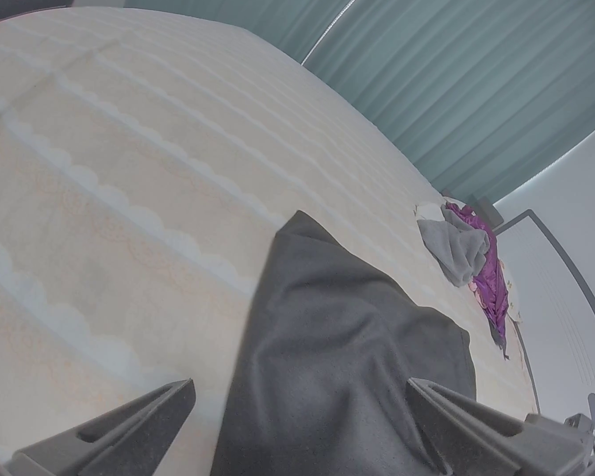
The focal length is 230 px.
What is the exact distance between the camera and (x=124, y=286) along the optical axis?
0.103 meters

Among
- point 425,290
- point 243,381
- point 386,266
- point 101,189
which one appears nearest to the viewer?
point 243,381

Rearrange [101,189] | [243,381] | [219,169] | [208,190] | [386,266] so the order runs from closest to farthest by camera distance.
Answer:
[243,381], [101,189], [208,190], [219,169], [386,266]

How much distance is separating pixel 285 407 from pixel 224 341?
51 mm

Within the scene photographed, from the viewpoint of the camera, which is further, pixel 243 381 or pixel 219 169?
pixel 219 169

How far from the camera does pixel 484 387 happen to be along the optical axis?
0.288 m

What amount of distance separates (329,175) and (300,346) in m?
0.263

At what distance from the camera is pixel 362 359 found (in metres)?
0.149

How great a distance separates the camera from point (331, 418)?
0.359 feet

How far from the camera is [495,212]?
1.381 metres

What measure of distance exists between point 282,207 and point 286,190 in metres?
0.031

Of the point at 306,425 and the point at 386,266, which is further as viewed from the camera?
the point at 386,266

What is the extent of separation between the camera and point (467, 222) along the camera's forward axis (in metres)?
0.542

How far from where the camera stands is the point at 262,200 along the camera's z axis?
0.696 ft

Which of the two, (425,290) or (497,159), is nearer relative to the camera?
(425,290)

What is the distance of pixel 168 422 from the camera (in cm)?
5.8

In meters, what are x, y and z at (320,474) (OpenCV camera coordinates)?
(0.013, 0.130, 0.086)

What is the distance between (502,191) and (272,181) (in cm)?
205.3

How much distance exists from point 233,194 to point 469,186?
1955 mm

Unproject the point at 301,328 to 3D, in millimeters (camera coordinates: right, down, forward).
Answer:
(2, 57, 138)

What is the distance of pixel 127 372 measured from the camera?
80 millimetres

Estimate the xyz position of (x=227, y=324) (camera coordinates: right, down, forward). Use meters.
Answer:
(-0.042, 0.050, 0.126)

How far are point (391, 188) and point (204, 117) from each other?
1.416ft
